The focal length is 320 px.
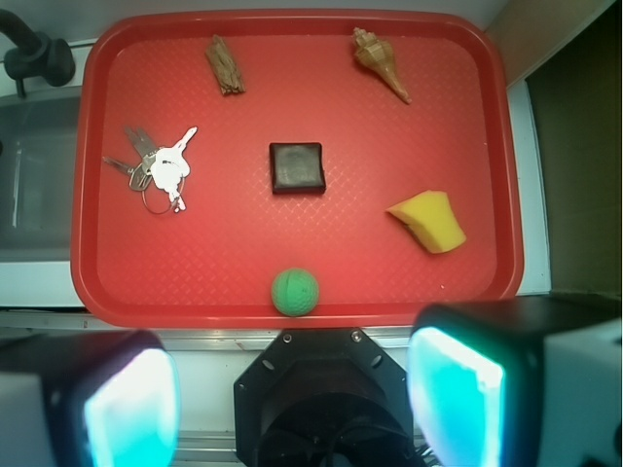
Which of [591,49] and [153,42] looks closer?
[591,49]

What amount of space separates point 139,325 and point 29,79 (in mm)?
301

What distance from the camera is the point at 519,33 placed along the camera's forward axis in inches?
10.98

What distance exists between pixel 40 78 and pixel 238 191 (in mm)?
262

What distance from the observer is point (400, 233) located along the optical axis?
302mm

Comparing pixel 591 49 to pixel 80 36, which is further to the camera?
pixel 80 36

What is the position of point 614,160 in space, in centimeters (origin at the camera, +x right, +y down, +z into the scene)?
(26.3, -6.4, 23.5)

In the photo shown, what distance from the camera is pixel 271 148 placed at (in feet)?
0.982

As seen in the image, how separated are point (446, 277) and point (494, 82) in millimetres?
202

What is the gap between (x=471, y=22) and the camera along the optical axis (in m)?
0.312

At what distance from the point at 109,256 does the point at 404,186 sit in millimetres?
289

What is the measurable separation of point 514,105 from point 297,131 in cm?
23.1

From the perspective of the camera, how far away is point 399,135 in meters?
0.310

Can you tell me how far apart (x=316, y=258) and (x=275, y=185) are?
0.253 ft

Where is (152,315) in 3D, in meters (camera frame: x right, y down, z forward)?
(-0.128, 0.069, 0.281)

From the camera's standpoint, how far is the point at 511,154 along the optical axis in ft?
0.975

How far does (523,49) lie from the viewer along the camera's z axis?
27.9 cm

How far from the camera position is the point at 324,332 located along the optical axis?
0.910ft

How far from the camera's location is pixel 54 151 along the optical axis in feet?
1.040

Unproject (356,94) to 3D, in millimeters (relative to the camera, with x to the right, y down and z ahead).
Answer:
(60, -142, 314)
